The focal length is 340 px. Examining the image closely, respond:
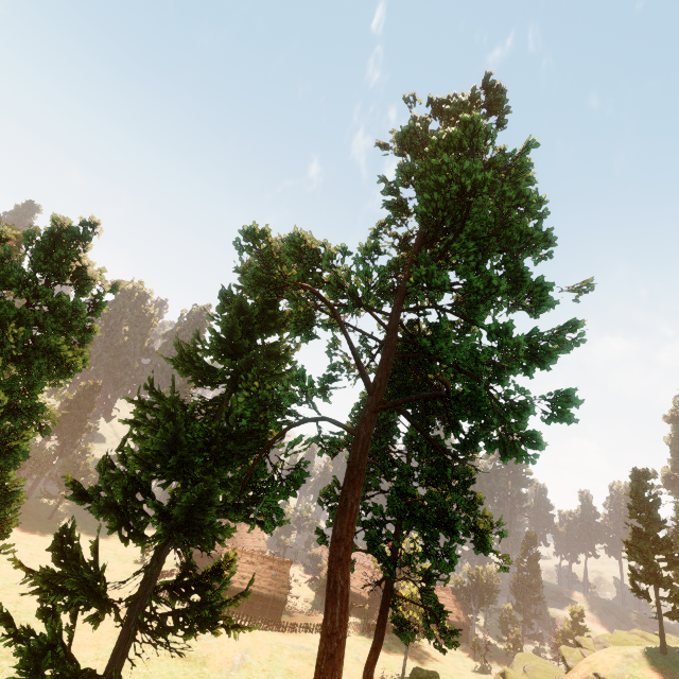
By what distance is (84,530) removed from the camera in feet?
214

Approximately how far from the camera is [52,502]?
68875 mm

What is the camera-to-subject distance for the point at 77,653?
3188 centimetres

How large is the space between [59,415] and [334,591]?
7408 cm

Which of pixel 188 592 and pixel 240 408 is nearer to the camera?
pixel 240 408

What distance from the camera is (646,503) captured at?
3638 centimetres

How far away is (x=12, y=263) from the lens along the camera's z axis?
1347 cm

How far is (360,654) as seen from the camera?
47.1 meters

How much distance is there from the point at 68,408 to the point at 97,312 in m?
72.1

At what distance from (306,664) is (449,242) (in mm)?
51708

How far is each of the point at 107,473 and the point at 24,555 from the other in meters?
54.5

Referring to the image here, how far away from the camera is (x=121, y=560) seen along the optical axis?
190ft

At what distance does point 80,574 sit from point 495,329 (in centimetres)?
1957

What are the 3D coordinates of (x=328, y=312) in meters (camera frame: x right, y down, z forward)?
(-0.60, -1.46, 18.34)

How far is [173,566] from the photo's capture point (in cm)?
6225

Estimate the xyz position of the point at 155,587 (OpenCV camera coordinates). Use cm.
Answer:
(-926, 1246, 1708)

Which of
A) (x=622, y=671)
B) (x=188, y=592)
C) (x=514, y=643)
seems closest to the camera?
(x=188, y=592)

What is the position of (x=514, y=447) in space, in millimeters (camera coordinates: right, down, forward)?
(6827, 4213, 13281)

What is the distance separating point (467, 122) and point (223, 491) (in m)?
22.8

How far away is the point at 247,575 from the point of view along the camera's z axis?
187ft

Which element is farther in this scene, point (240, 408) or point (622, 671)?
point (622, 671)

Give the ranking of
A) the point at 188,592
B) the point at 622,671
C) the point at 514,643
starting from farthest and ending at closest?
the point at 514,643, the point at 622,671, the point at 188,592
